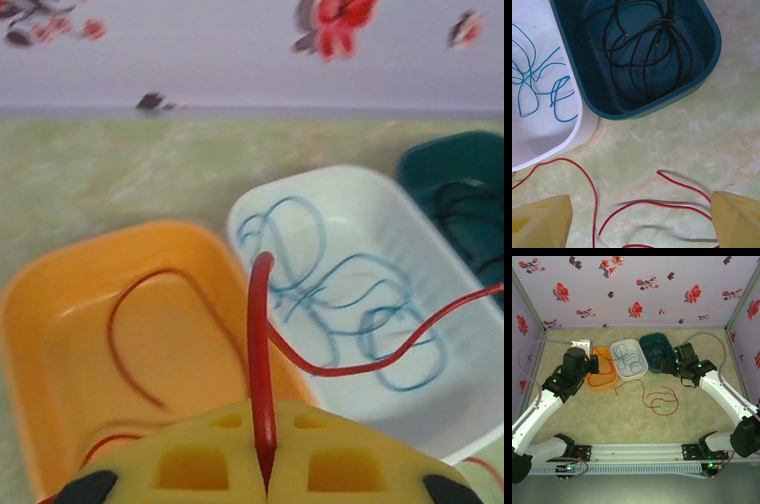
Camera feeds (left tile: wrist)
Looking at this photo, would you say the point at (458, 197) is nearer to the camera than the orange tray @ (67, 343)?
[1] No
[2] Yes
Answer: 1
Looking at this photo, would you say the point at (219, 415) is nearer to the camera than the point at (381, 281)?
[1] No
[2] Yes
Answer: 2
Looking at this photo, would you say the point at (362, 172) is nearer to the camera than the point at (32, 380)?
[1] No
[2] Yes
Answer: 1
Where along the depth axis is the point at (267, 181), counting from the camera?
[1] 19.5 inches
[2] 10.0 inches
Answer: 1
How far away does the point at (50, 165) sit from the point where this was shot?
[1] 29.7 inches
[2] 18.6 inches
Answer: 2
